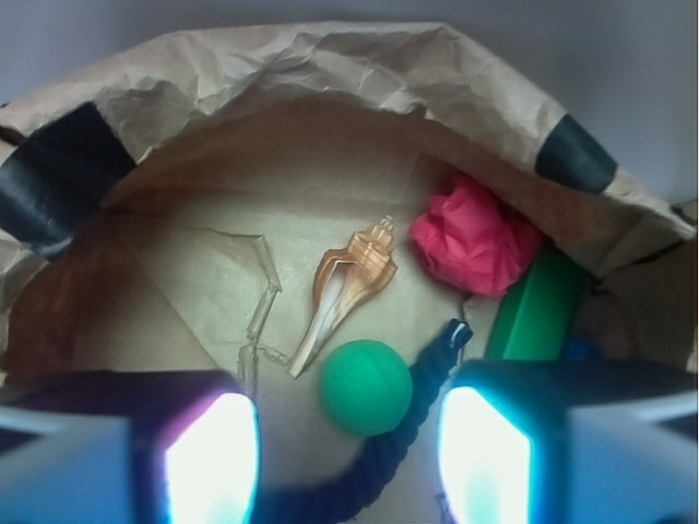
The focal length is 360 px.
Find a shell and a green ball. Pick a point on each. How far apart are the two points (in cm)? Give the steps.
Shell: at (348, 285), depth ≈ 16.8 cm
Green ball: at (367, 388), depth ≈ 14.0 cm
Gap across the image ≈ 3.9 cm
Depth gap = 16.8 − 14.0 = 2.8 cm
Total distance = √(gap across the image² + depth gap²) = √(3.9² + 2.8²) = 4.8 cm
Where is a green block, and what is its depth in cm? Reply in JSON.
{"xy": [540, 308], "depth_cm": 16.8}
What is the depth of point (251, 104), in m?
0.11
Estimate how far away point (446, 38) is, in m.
0.10
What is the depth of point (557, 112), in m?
0.10
